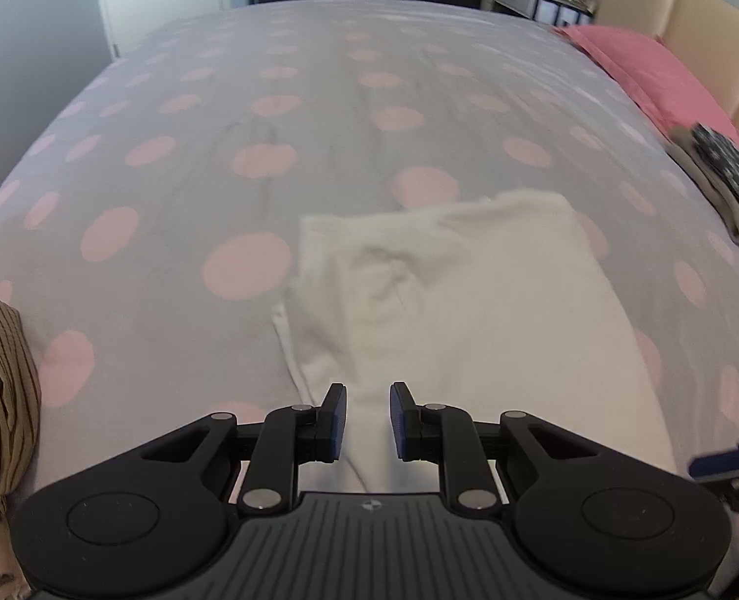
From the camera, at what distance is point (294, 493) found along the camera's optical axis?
0.212 ft

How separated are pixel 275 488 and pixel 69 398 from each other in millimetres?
280

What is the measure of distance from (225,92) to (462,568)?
64.5cm

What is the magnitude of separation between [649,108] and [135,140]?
1142 millimetres

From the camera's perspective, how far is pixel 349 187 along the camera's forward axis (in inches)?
14.05

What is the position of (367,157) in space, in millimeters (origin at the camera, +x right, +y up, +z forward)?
(-2, 159, 390)

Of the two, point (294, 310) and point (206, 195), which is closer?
point (294, 310)

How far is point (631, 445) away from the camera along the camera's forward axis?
0.216m

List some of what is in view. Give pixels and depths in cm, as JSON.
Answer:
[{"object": "dotted bedspread", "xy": [251, 139], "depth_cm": 40.8}, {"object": "cream garment", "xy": [472, 311], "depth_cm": 27.2}]

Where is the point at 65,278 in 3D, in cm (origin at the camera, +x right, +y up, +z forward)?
(-31.1, 2.3, 28.1)

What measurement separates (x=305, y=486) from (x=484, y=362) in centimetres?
14.7

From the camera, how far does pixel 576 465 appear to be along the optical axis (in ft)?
0.209

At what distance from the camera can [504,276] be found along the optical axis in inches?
11.42

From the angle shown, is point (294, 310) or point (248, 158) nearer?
point (294, 310)

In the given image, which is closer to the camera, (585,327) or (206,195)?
(585,327)

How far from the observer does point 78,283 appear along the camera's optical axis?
10.98 inches

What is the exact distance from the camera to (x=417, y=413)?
0.111 m

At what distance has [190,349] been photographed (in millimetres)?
249
